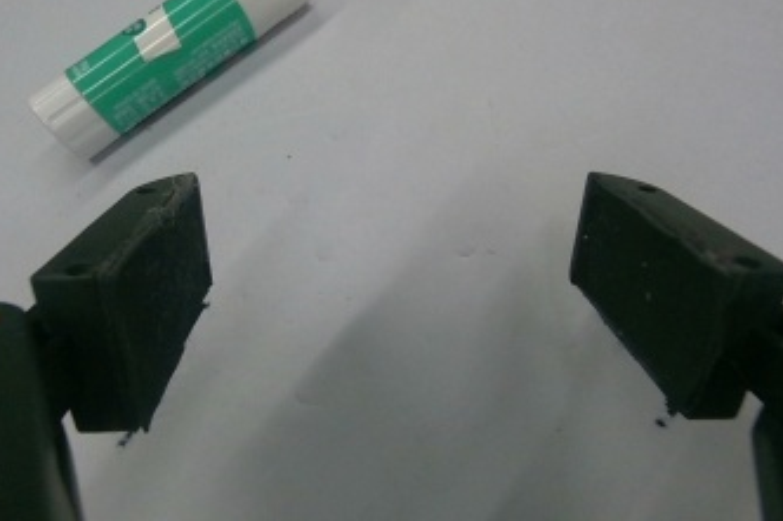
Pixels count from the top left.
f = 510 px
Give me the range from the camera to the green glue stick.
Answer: Roughly 161mm
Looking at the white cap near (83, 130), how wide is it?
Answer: Roughly 14mm
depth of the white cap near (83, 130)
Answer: Roughly 157mm
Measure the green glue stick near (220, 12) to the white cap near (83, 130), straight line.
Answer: Roughly 56mm
